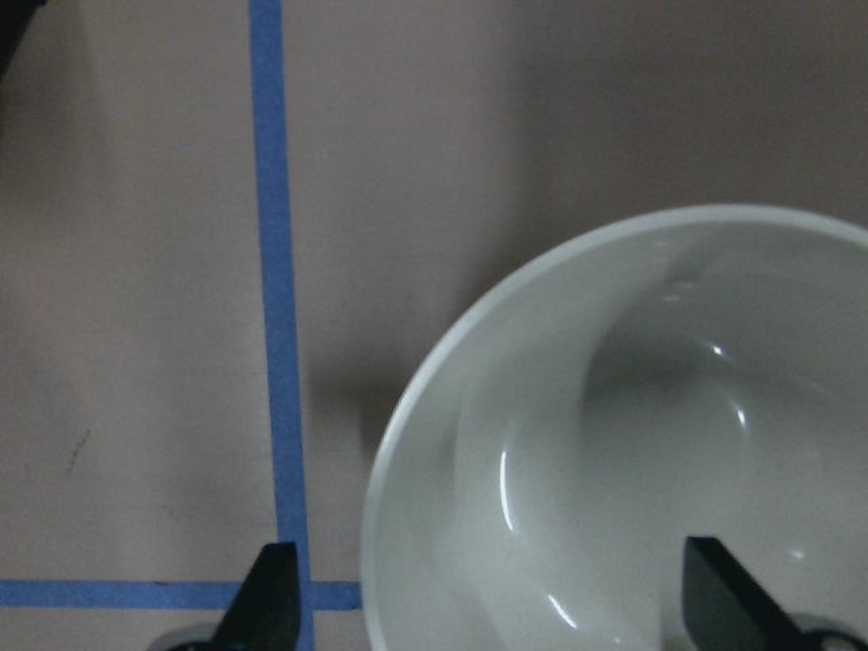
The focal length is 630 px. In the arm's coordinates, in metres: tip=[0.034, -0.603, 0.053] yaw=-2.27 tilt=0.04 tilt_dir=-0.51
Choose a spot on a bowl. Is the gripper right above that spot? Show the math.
Bowl: at (655, 387)
Going straight down, the gripper lands at: (478, 500)
Error right in the picture ≈ 0.055 m
Error up in the picture ≈ 0.036 m
Picture right, in the arm's axes = (cos(yaw), sin(yaw)) = (cos(-2.27), sin(-2.27)) = (-0.644, -0.765)
Picture up, in the arm's axes = (-sin(yaw), cos(yaw)) = (0.765, -0.644)
Move = error right * picture right + error up * picture up = 0.055 * (-0.644, -0.765) + 0.036 * (0.765, -0.644) = (-0.008, -0.065) m
Target = tip + move = (0.034, -0.603) + (-0.008, -0.065) = (0.026, -0.668) m
Distance to move = sqrt((-0.008)^2 + (-0.065)^2) = 0.065 m
Lined up (within 0.02 m)? 0.065 >= 0.02, so no
